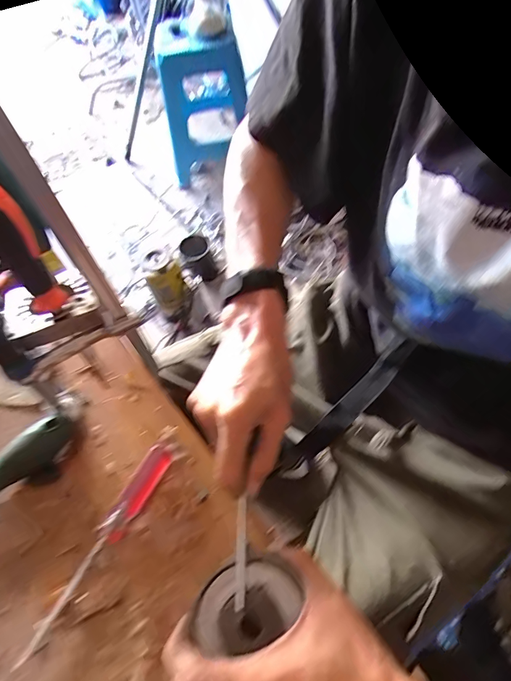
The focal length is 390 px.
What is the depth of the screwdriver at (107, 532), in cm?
31.1
